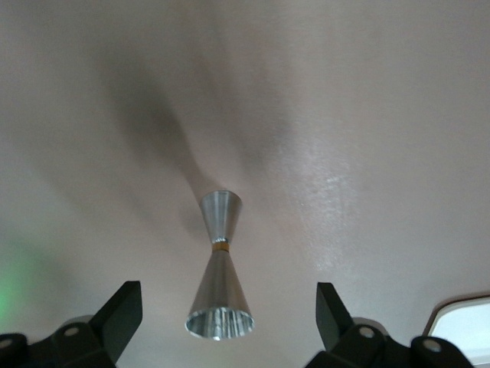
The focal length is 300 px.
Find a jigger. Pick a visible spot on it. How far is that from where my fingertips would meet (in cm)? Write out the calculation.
Where the fingertips would meet: at (228, 299), depth ≈ 16.4 cm
Jigger: at (220, 269), depth ≈ 22.1 cm
Ahead = object depth − fingertip depth = 22.1 − 16.4 = 5.7 cm
Right of the fingertips ≈ -1.0 cm
Down from the fingertips ≈ -0.1 cm
Straight-line distance = √(ahead² + right² + down²) = √(5.7² + (-1.0)² + (-0.1)²) = 5.8 cm
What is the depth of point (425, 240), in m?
0.344
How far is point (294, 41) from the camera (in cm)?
19.1
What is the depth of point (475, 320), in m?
0.503
